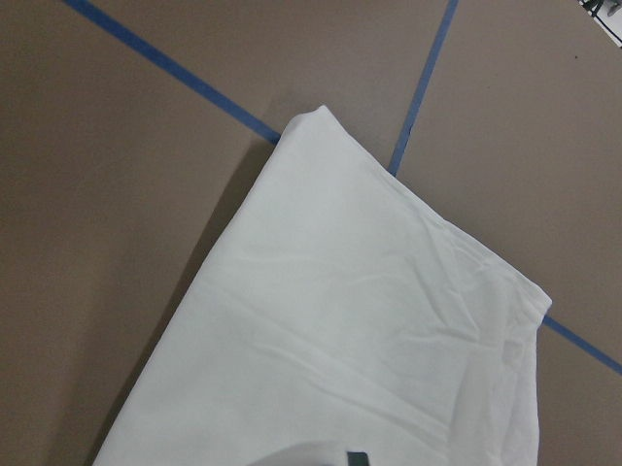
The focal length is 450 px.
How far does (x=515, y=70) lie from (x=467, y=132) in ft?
0.38

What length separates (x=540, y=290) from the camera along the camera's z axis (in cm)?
44.6

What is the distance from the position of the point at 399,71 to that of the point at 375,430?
0.30 meters

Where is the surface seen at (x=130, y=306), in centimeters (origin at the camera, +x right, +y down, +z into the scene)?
(-11.0, 4.3, 27.5)

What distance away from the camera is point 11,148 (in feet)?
0.84

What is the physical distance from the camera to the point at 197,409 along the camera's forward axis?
11.16 inches

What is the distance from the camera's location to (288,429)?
0.31 meters

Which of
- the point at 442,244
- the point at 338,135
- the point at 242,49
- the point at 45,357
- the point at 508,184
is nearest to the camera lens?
the point at 45,357

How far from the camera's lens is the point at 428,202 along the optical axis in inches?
15.69

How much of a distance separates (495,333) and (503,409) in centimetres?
6.6

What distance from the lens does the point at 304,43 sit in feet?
1.18

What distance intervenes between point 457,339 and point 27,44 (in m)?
0.38

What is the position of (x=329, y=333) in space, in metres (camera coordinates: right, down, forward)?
(0.014, 0.072, 0.334)

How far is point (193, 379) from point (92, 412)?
5.9cm

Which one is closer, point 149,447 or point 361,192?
point 149,447

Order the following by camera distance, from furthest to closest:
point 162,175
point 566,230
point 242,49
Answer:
point 566,230 > point 242,49 > point 162,175

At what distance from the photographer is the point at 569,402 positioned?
441 millimetres

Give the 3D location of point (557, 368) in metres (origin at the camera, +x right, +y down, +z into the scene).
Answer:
(0.240, 0.130, 0.441)

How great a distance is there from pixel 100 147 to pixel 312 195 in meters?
0.15

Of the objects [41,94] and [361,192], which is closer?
[41,94]

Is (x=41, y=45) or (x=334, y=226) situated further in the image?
(x=334, y=226)

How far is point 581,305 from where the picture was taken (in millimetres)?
472

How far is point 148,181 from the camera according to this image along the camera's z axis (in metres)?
0.29
